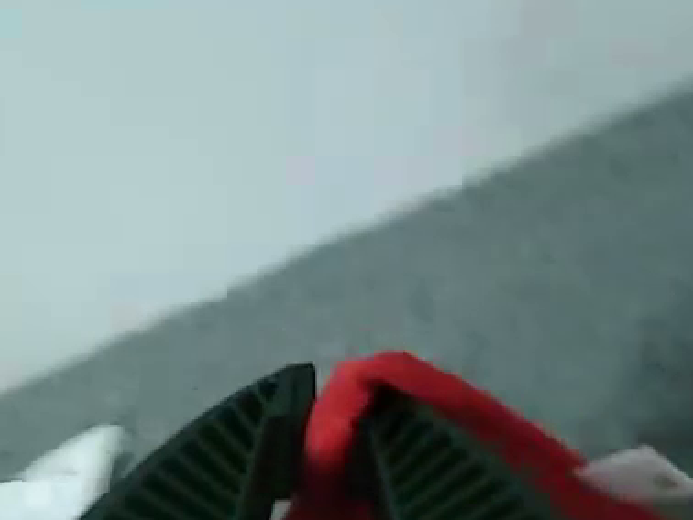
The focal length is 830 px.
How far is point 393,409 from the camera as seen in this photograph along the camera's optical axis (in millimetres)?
123

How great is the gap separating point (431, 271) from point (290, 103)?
131mm

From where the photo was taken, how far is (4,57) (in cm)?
41.8

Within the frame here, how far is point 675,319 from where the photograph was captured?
41.2 cm

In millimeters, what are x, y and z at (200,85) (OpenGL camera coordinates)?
(-79, 95, -451)

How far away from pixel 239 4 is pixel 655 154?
252mm

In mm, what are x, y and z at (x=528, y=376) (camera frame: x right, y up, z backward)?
(95, -61, -430)

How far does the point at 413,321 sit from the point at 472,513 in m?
0.39

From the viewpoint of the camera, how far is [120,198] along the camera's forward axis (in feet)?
1.64

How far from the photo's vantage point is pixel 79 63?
42.8 cm

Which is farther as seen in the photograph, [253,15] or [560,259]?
[560,259]

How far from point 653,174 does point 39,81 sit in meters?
0.34

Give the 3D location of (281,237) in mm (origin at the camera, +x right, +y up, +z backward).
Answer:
(-43, 15, -547)

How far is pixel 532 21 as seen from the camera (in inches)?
17.93

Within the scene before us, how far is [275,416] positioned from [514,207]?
406 mm

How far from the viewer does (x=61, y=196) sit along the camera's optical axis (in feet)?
1.61

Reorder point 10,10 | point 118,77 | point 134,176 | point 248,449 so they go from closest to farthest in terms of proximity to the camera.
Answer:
point 248,449
point 10,10
point 118,77
point 134,176

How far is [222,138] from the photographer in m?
0.48

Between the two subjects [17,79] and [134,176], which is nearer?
[17,79]

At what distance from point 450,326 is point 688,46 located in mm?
219

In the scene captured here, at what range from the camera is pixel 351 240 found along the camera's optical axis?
54.9 cm

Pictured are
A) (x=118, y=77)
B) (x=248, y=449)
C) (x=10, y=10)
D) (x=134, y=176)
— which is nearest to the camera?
(x=248, y=449)

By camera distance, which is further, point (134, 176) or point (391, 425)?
point (134, 176)
